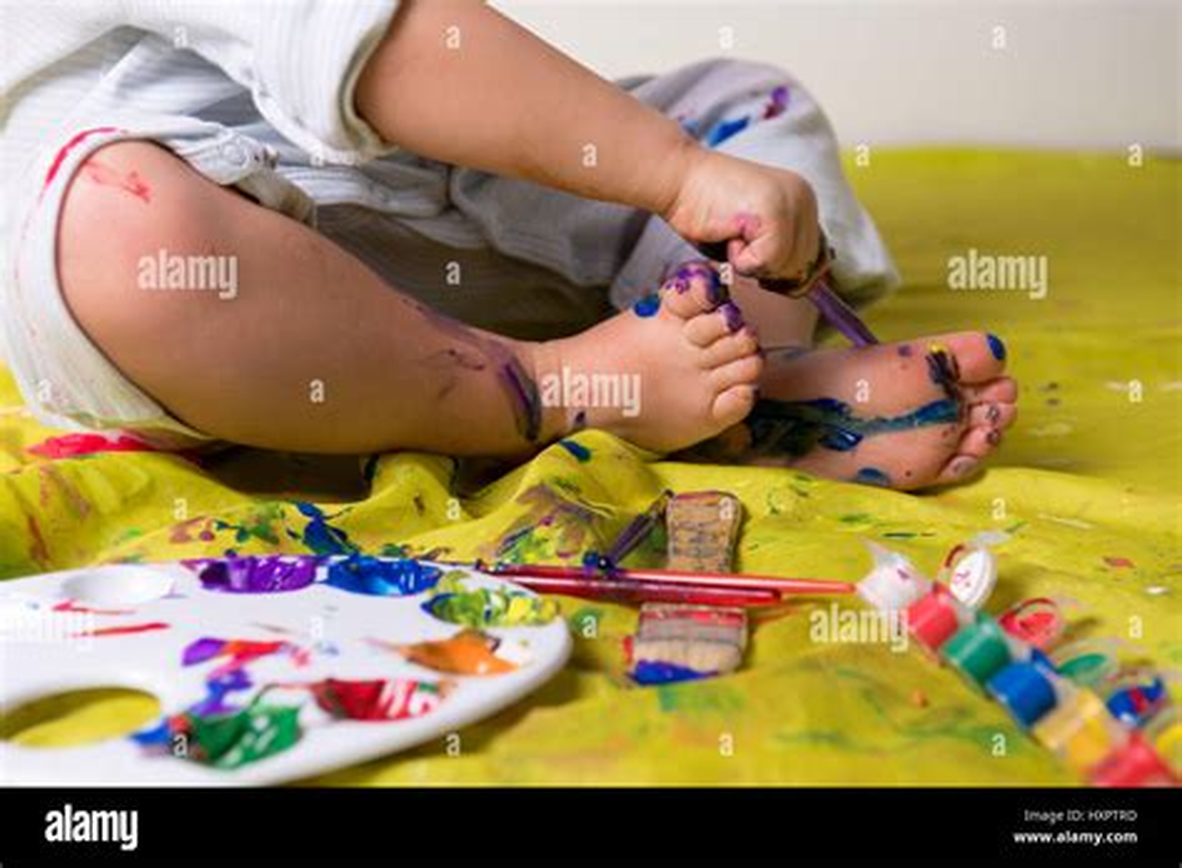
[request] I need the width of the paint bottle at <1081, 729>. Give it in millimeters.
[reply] About 26mm, judging by the image.
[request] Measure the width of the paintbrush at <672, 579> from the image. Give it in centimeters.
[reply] roughly 0.6cm
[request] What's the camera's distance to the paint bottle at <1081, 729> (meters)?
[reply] Maybe 0.957m.
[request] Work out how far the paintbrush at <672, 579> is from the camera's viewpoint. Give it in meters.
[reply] Looks like 1.093m.
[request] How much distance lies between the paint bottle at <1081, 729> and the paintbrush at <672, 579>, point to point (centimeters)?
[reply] They're about 19.7cm apart.
